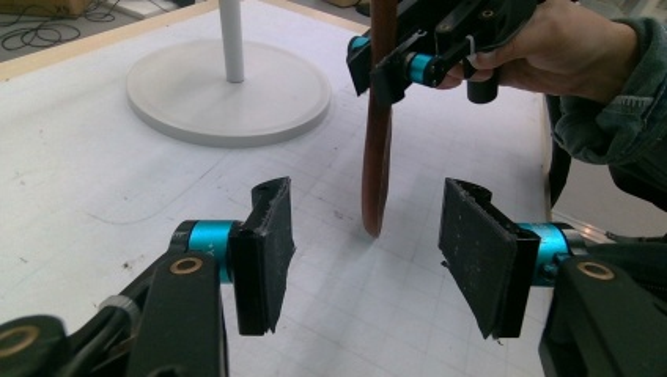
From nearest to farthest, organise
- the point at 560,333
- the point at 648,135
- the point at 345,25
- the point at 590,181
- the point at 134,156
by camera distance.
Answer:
the point at 560,333
the point at 648,135
the point at 134,156
the point at 345,25
the point at 590,181

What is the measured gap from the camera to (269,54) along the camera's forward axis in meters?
0.421

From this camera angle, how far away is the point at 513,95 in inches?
18.95

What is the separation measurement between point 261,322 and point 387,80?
0.454 ft

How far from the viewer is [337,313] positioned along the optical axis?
0.689ft

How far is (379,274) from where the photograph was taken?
0.235 m

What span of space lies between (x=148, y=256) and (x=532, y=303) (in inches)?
10.25

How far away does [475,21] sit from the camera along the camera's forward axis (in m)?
0.180

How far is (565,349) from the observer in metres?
0.065

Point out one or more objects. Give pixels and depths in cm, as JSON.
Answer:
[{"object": "spoon", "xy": [376, 157], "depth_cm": 19.9}]

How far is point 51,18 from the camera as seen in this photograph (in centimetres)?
170.4

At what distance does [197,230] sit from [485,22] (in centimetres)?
17.3

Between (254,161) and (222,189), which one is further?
(254,161)

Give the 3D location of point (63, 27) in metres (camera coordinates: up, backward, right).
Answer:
(0.787, -1.656, -1.319)

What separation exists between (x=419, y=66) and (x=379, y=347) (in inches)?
6.24

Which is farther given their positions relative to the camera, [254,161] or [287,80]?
[287,80]

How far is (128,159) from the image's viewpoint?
274 mm

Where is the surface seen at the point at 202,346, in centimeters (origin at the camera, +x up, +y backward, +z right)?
(-2.3, -4.9, -1.9)
